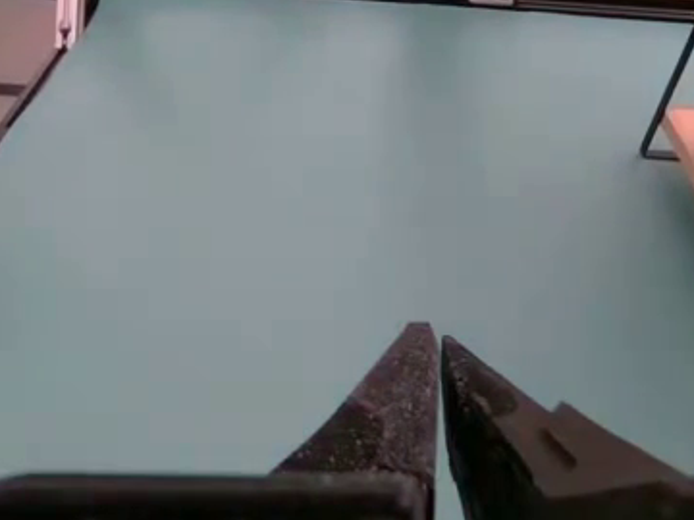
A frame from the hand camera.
Question: Camera-to-point (330, 110) range?
Answer: around 52.2 centimetres

Question: What's the camera depth reading for the green table at pixel (328, 178)?
Answer: around 46.4 centimetres

Question: I need to know: is point (324, 207) nearer the camera than point (401, 451) is? Reply YES or NO.
Answer: NO

Question: So how far away from us is point (236, 68) in this picture?
Answer: around 55.9 centimetres

Question: Who's closer to the camera, point (376, 251) or point (60, 353)?
Answer: point (60, 353)

Question: Can you measure the green table at pixel (328, 178) to point (376, 251)?
Answer: around 7.9 centimetres

Question: Estimate how far from the lens point (74, 287) is.
Answer: around 38.6 centimetres

